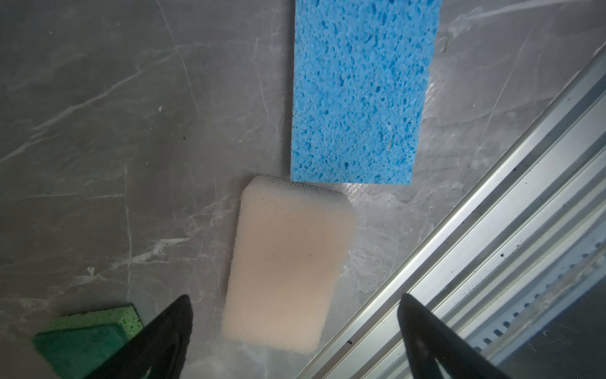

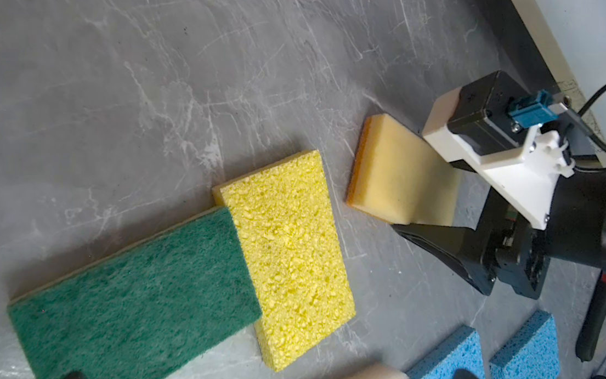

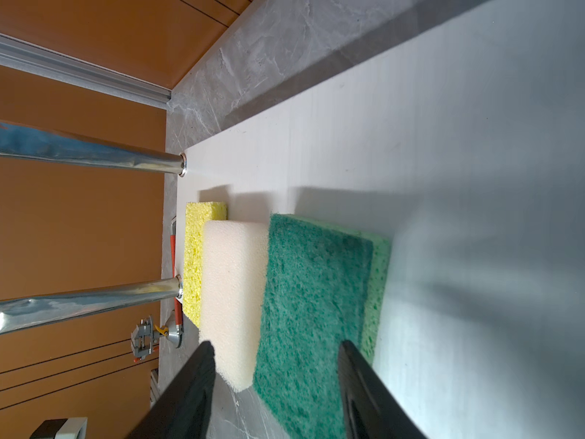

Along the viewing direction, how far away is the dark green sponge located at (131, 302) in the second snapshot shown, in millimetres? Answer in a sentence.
The camera is 180 millimeters from the dark green sponge located at (131, 302) in the second snapshot shown.

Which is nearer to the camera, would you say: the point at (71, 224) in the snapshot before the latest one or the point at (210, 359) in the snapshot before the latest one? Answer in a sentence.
I'd say the point at (71, 224) in the snapshot before the latest one.

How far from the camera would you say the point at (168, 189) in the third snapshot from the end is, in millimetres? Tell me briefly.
Around 147 millimeters.

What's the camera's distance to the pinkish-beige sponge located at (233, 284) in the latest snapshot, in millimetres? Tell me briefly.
Estimated at 185 millimeters.

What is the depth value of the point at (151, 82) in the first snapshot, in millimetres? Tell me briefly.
Close to 129 millimeters.

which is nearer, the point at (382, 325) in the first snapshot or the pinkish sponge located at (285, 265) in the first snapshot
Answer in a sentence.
The pinkish sponge located at (285, 265) in the first snapshot is nearer the lens.

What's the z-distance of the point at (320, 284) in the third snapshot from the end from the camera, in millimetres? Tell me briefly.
136 millimeters from the camera.

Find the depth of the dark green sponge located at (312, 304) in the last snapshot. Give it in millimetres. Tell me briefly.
I'd estimate 129 millimeters.

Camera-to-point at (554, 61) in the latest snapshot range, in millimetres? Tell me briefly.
Depth: 86 millimeters.

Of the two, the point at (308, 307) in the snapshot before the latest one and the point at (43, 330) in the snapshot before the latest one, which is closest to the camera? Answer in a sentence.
It looks like the point at (43, 330) in the snapshot before the latest one is nearer.

